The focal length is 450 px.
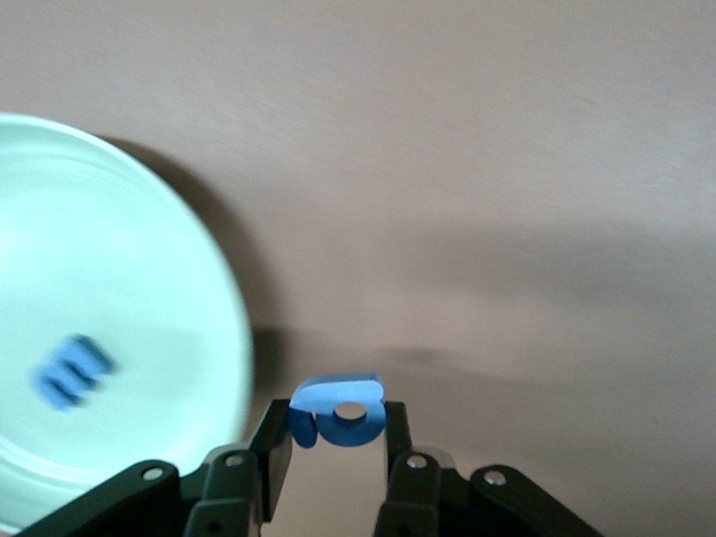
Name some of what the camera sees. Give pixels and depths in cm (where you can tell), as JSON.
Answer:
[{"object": "green plate", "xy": [131, 279], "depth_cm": 21.1}, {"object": "rounded blue lowercase letter", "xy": [339, 411]}]

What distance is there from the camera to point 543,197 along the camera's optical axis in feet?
0.630

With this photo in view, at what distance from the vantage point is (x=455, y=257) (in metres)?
0.200

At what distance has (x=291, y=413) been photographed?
14.8cm

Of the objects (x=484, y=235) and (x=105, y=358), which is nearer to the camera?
(x=484, y=235)

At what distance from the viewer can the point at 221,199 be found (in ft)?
0.673

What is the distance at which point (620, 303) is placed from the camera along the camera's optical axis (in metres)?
0.197

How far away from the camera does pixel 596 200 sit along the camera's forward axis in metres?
0.190

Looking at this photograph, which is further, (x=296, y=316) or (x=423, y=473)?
(x=296, y=316)

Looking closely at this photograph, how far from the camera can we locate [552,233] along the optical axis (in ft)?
0.637

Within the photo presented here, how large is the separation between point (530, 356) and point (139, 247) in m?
0.189

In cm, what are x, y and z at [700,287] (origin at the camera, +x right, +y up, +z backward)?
(15.2, -0.9, -19.2)

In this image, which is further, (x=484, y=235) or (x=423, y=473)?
(x=484, y=235)

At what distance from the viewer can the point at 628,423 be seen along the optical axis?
20.6 cm

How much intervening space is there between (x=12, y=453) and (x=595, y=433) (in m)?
0.297

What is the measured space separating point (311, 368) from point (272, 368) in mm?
19

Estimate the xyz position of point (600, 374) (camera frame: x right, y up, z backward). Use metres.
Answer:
(0.113, -0.050, -0.204)

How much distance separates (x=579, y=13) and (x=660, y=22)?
0.032 m
